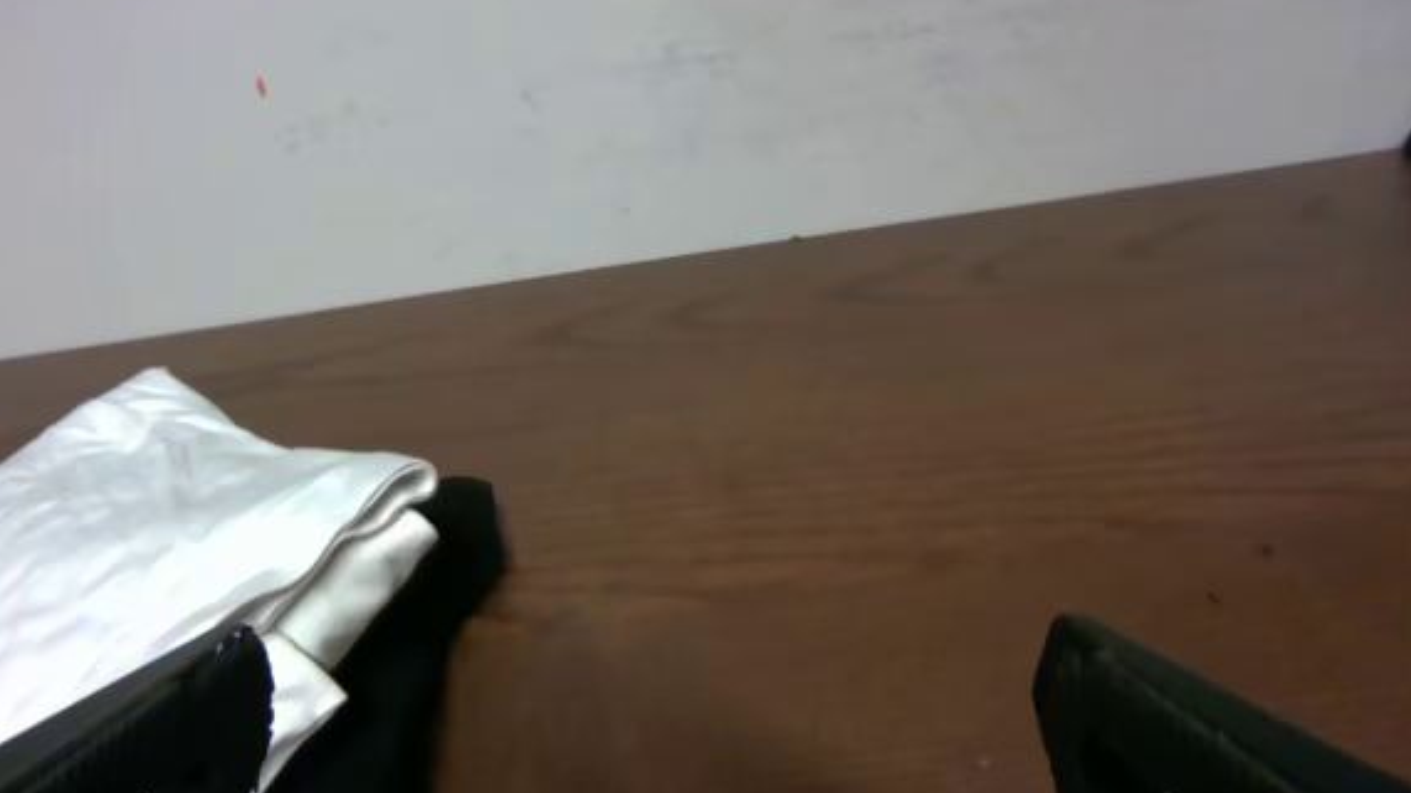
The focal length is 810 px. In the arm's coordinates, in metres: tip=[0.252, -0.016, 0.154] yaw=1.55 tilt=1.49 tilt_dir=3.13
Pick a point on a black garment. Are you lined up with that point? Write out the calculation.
Black garment: at (359, 772)
Going straight down, the gripper lands: below the image
Error right in the image ≈ -0.096 m
Error up in the image ≈ 0.076 m
Image right, in the arm's axes = (cos(yaw), sin(yaw)) = (cos(1.55), sin(1.55)) = (0.021, 1.000)
Image up, in the arm's axes = (-sin(yaw), cos(yaw)) = (-1.000, 0.021)
Move = error right × image right + error up × image up = -0.096 × (0.021, 1.000) + 0.076 × (-1.000, 0.021) = (-0.078, -0.094) m
Goal = tip + move = (0.252, -0.016) + (-0.078, -0.094) = (0.174, -0.110) m
Length of the move = √((-0.078)² + (-0.094)²) = 0.122 m
Lined up (within 0.02 m)? 0.122 ≥ 0.02, so no
